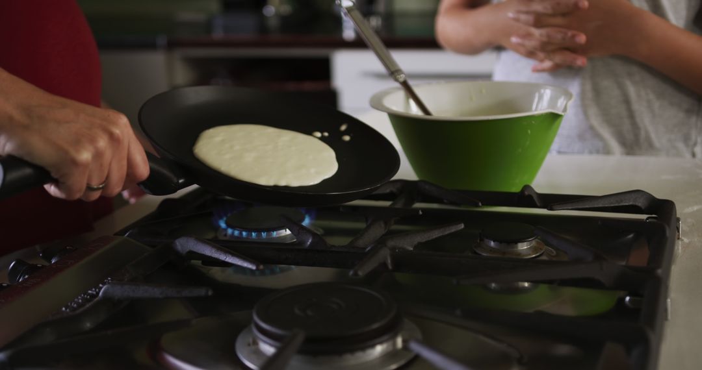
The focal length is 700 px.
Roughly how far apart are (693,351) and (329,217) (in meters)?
0.36

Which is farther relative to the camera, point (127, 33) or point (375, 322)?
point (127, 33)

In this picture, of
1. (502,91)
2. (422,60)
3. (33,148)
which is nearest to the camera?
(33,148)

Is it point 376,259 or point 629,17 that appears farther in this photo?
point 629,17

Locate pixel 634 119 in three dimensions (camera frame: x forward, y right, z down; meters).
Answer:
(1.06, 0.43, -0.10)

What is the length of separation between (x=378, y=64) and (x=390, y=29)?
0.75 feet

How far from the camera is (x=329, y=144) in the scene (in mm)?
748

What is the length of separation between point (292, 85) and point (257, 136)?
1.56 m

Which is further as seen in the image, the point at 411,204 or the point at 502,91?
the point at 502,91

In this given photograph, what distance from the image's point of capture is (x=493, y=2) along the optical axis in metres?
1.17

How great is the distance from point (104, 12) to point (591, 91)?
241cm

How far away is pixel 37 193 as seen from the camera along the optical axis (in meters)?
0.80

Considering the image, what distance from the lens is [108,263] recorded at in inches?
20.2

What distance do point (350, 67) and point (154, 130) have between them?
1.52 m

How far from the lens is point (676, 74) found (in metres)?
0.98

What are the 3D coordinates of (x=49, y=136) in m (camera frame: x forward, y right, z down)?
(0.48, -0.21, -0.03)

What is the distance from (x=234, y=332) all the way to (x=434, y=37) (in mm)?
1702

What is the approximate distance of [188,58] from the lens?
7.62 feet

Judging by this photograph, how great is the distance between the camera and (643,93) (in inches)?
41.1

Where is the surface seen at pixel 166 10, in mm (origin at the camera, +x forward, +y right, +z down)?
(2922, -768, -725)

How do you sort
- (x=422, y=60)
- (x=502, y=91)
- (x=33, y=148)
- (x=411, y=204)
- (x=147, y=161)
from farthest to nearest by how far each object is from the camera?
(x=422, y=60)
(x=502, y=91)
(x=411, y=204)
(x=147, y=161)
(x=33, y=148)

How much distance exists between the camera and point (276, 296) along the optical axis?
0.42m

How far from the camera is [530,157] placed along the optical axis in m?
0.74
